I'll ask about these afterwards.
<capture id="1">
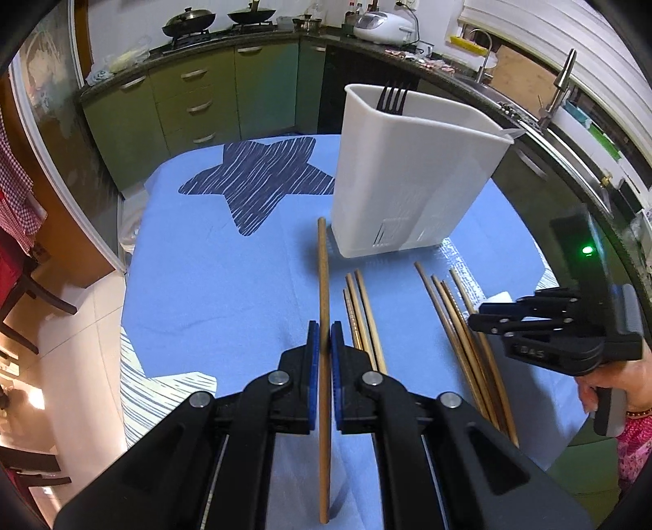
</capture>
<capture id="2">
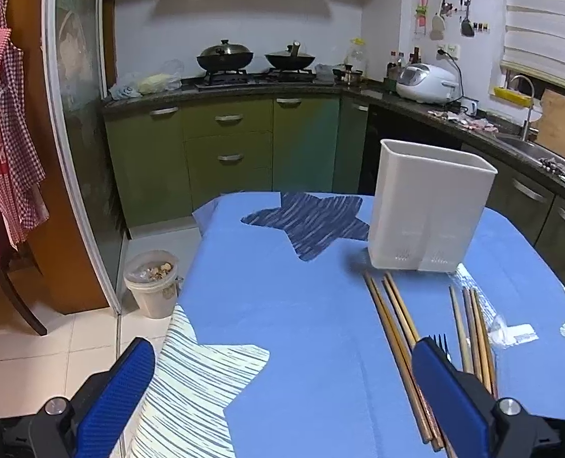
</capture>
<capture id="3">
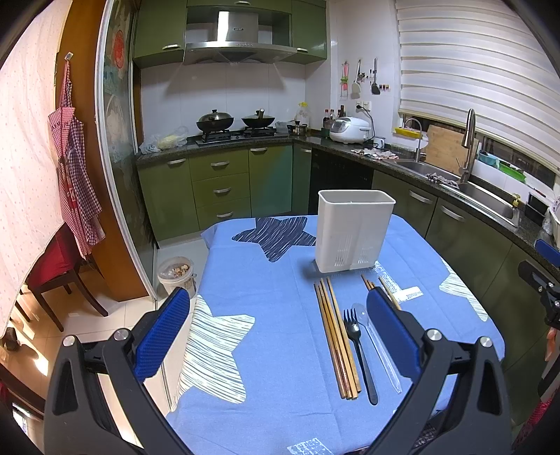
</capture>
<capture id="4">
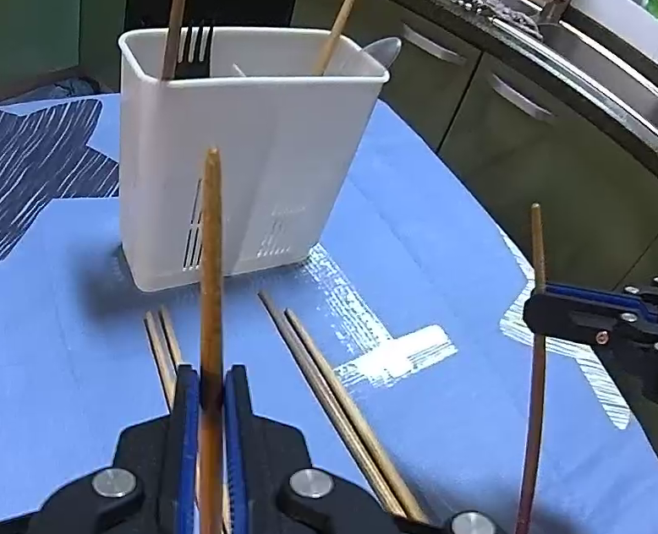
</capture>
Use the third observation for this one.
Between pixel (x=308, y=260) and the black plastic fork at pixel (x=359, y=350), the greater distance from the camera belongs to pixel (x=308, y=260).
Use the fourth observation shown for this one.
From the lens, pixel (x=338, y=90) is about 0.27 meters away.
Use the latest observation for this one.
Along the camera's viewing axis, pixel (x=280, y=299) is 0.36 meters out.
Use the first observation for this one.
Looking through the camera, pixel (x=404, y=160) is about 0.15 meters away.
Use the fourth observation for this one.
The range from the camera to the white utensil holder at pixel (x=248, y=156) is 0.28 meters.
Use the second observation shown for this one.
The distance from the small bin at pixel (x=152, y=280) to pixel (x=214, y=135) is 0.81 meters.
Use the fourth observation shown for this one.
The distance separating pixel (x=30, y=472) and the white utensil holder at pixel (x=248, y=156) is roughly 0.21 meters.
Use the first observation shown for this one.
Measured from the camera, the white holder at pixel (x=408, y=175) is 0.17 meters away.
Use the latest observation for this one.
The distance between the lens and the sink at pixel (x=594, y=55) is 0.97 meters.
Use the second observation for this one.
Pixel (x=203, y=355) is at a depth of 0.28 meters.
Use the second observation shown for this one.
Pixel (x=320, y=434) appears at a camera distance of 0.21 meters.
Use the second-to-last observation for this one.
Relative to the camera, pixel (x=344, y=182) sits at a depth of 1.30 meters.
